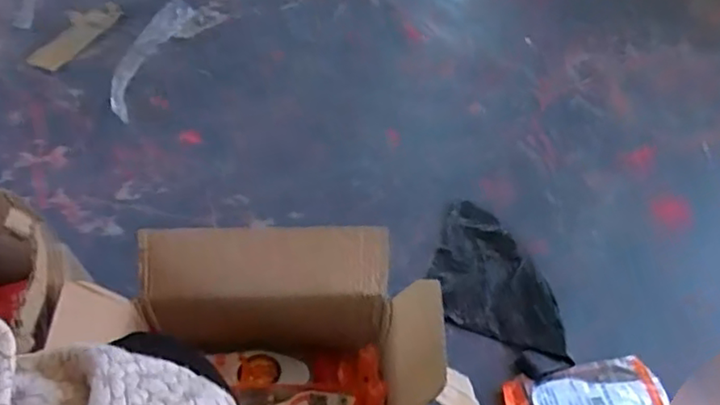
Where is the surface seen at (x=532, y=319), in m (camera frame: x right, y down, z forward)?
(0.246, 0.166, 0.884)

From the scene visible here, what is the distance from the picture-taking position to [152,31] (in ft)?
4.233

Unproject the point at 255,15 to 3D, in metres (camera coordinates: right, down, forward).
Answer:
(-0.236, -0.422, 1.438)

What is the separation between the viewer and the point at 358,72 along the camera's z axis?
53.25 inches

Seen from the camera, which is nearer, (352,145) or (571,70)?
(352,145)

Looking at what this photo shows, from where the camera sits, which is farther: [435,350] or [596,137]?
[596,137]

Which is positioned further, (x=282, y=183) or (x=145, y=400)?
(x=282, y=183)

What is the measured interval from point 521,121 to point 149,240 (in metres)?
0.807

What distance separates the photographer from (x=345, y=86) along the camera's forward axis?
1.325 m

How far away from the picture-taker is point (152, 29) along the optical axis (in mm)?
1292

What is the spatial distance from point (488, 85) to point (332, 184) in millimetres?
450

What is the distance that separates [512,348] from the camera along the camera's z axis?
34.13 inches

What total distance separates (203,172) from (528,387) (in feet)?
2.040

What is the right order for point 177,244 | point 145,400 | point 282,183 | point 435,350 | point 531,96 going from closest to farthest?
point 145,400 → point 435,350 → point 177,244 → point 282,183 → point 531,96

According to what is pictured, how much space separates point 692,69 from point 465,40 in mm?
487

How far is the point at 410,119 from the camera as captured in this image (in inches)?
50.75

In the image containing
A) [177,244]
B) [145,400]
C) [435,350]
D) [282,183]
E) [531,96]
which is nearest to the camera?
[145,400]

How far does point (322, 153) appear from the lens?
1141mm

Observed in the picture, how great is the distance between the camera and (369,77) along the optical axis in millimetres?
1349

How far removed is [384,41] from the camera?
142.7cm

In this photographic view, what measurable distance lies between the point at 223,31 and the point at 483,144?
604mm

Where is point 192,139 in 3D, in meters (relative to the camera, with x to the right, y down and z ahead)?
(-0.296, -0.112, 1.120)

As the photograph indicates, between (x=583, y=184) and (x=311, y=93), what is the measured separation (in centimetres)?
55.3
